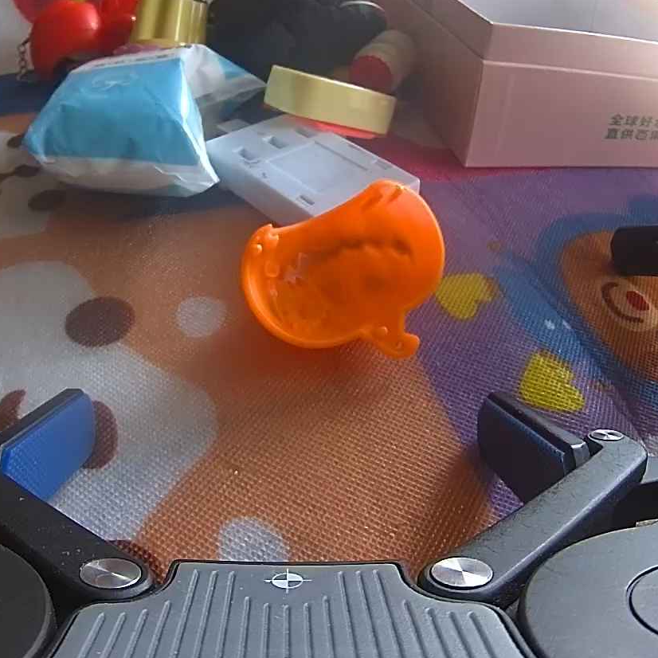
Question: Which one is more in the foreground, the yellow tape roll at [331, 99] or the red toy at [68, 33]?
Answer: yellow tape roll

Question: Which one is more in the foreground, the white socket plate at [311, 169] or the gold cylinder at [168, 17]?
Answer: white socket plate

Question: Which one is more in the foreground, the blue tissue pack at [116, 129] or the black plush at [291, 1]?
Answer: blue tissue pack

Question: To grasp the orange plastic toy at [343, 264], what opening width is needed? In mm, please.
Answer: 56

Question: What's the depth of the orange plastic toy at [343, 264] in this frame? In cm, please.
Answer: 16.3

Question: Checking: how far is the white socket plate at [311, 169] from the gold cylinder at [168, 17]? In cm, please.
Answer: 13.0

